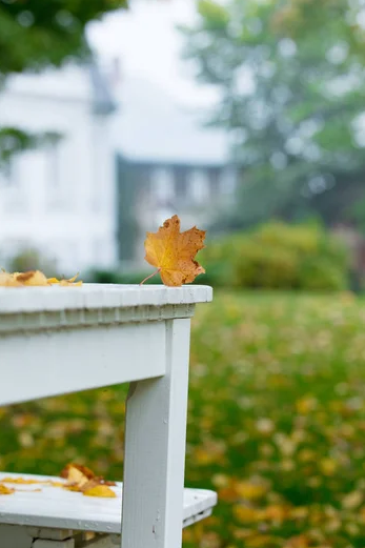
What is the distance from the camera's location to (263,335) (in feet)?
32.3

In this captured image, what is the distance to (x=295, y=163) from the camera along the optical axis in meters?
34.5

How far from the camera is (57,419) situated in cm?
620

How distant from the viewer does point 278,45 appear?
36458 mm

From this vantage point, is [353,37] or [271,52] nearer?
[353,37]

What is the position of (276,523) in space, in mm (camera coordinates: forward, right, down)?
(3956, 368, 979)

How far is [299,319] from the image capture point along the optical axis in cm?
1118

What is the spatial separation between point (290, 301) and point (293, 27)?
160 inches

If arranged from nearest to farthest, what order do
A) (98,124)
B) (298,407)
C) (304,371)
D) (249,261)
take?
(298,407)
(304,371)
(249,261)
(98,124)

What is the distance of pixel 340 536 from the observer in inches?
149

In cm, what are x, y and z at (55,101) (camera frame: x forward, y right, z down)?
(3043, -387, -525)

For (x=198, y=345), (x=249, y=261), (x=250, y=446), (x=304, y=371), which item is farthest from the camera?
(x=249, y=261)

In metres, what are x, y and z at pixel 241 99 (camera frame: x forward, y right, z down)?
(36.35, 2.14, -6.34)

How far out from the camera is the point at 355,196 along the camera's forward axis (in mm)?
34116

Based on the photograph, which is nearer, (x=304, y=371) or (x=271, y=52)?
(x=304, y=371)

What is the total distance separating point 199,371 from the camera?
7727 mm

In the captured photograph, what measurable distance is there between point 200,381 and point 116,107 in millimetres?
24724

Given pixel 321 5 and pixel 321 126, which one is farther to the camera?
pixel 321 126

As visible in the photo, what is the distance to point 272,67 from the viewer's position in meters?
36.2

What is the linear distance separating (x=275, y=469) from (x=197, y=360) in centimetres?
359

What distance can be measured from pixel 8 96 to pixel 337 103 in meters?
11.5

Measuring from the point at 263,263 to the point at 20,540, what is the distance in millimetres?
16102

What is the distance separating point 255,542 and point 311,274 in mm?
14825
